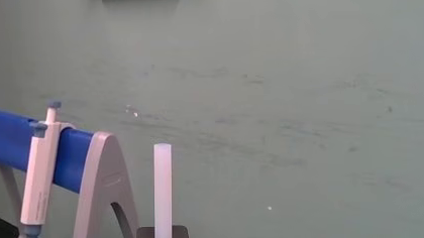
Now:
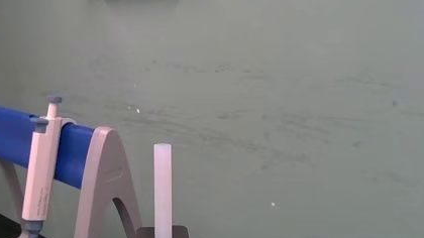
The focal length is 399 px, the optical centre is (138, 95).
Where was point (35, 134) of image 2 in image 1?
[34, 139]
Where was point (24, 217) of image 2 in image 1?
[23, 221]
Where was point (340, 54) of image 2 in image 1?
[337, 60]
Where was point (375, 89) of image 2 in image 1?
[371, 94]
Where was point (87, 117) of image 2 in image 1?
[85, 121]
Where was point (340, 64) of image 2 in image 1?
[337, 69]
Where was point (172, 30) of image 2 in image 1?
[170, 35]
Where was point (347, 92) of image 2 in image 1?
[344, 97]
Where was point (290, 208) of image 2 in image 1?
[287, 212]
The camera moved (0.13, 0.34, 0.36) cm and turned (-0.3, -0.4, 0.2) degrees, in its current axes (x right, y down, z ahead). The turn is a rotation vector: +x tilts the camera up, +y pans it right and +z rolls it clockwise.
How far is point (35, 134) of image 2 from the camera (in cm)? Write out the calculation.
In image 1: (34, 139)
Lens distortion: small
With the camera's turn undone = (34, 139) rotated by (0.3, 0.4, -0.2) degrees = (37, 137)
Shift in y = 137 − 134 = 3 px, too small to triangulate
Depth ≈ 45.7 cm
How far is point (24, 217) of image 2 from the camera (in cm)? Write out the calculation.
In image 1: (23, 221)
Lens distortion: small
With the camera's turn undone = (23, 221) rotated by (0.3, 0.4, -0.2) degrees = (27, 219)
Shift in x = 27 − 24 = 3 px, too small to triangulate
Depth ≈ 45.4 cm
